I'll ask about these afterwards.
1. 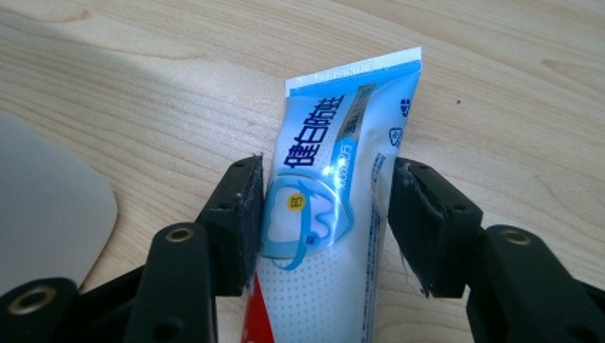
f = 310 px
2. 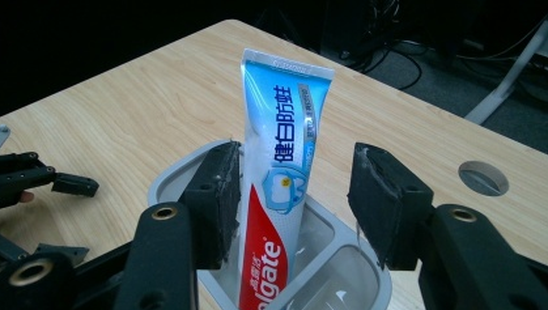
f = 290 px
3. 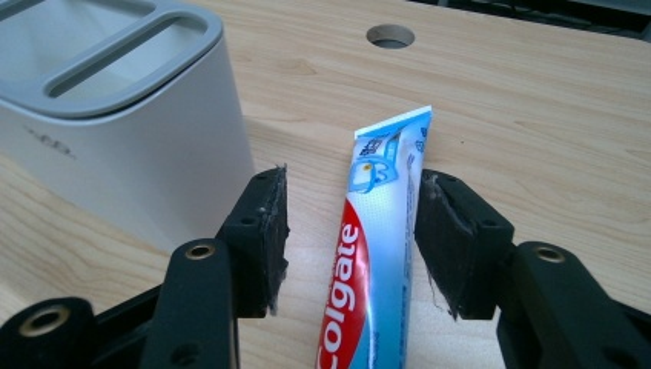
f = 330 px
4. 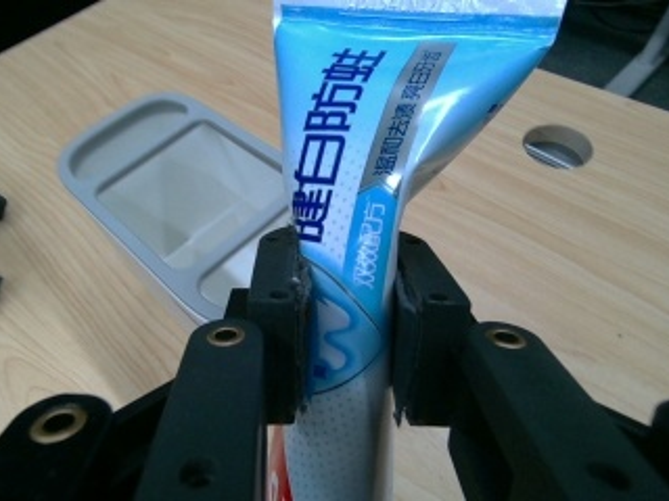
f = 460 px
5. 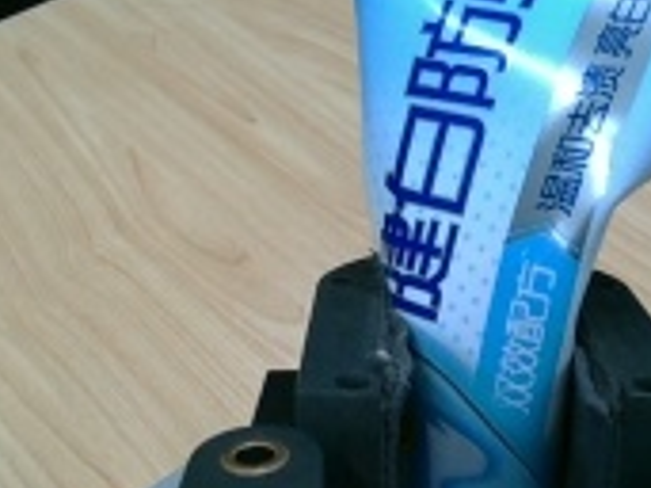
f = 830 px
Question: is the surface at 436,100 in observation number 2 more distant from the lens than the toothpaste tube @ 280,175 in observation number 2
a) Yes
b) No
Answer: a

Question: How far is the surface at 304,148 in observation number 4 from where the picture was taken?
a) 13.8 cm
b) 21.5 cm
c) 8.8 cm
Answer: c

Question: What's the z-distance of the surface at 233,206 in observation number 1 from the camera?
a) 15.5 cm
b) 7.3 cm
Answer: b

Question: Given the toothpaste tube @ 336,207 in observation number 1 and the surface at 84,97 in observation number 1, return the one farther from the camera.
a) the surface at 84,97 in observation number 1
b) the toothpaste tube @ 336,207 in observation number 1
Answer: a

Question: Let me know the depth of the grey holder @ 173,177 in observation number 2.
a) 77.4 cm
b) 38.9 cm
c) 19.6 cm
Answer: c

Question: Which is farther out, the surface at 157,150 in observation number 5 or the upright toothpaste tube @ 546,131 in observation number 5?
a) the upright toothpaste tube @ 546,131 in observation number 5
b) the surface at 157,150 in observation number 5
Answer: b

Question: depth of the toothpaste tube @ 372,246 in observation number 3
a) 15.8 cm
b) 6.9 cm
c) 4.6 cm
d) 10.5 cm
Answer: a

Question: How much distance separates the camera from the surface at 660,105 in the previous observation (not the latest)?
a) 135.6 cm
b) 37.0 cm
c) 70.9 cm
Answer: a

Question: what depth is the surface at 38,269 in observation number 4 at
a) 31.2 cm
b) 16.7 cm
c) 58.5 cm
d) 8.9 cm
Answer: a

